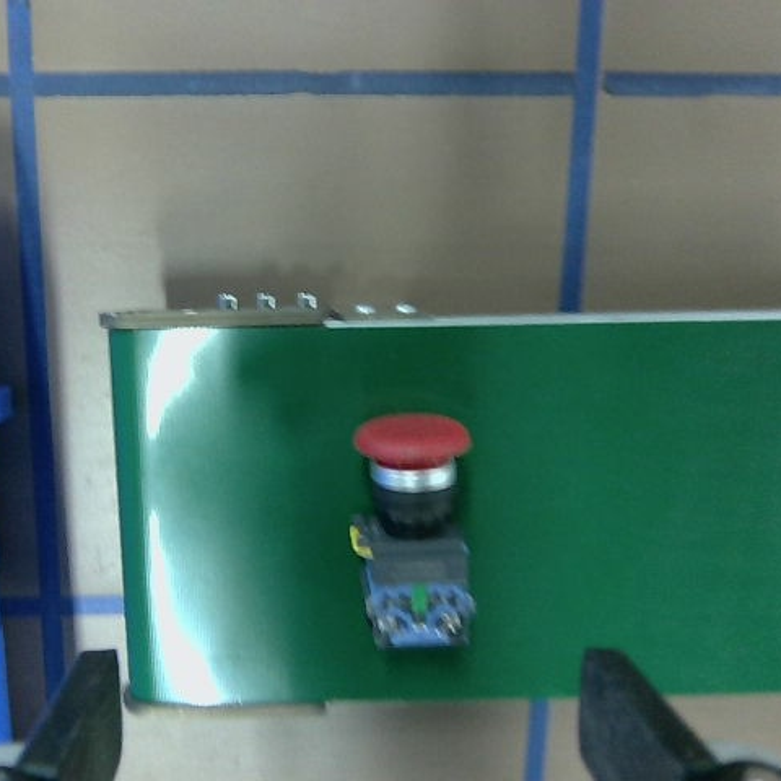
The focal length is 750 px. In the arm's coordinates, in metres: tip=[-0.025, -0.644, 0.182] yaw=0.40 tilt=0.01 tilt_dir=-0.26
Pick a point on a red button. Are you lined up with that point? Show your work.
Red button: pixel (412, 521)
Going straight down, the gripper lands at: (332, 508)
Offset right in the picture ≈ 0.029 m
Offset up in the picture ≈ -0.004 m
Picture right, in the arm's axes = (cos(yaw), sin(yaw)) = (cos(0.40), sin(0.40)) = (0.921, 0.389)
Picture up, in the arm's axes = (-sin(yaw), cos(yaw)) = (-0.389, 0.921)
Move = offset right * picture right + offset up * picture up = 0.029 * (0.921, 0.389) + (-0.004) * (-0.389, 0.921) = (0.028, 0.008) m
Goal = tip + move = (-0.025, -0.644) + (0.028, 0.008) = (0.003, -0.636) m
Length of the move = sqrt(0.028^2 + 0.008^2) = 0.029 m
Lined up (within 0.02 m)? 0.029 >= 0.02, so no
